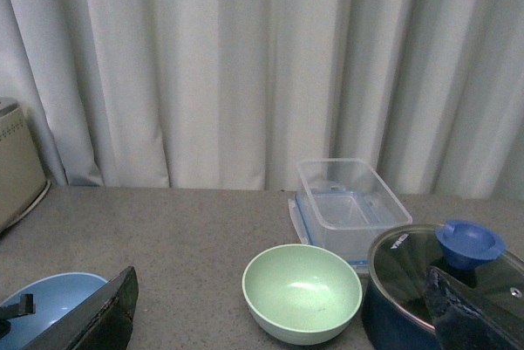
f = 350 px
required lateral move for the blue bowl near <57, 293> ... left
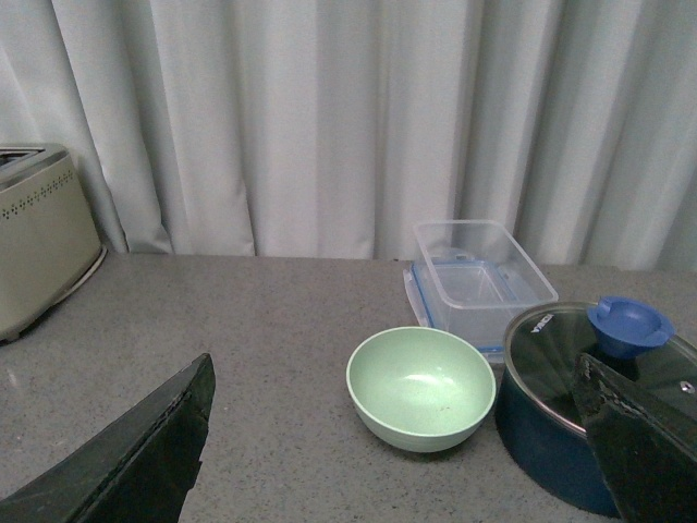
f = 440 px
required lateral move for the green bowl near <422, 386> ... right
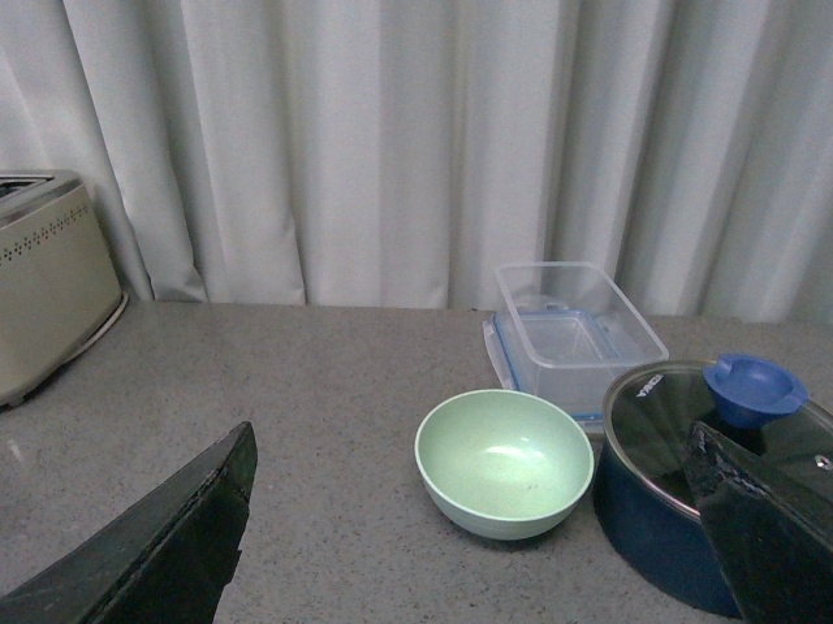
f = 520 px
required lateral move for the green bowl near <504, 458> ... right
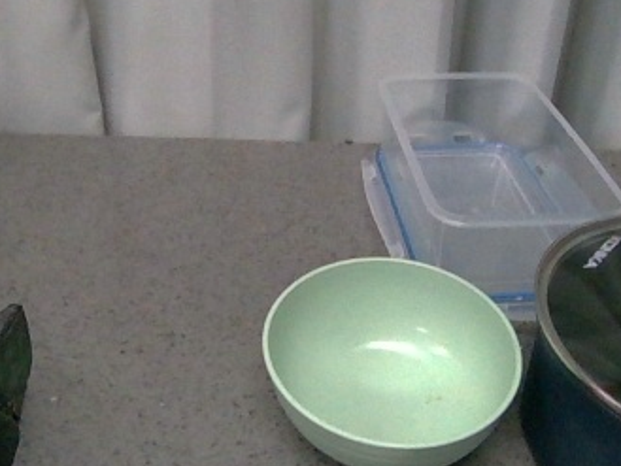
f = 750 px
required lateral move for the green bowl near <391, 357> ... right
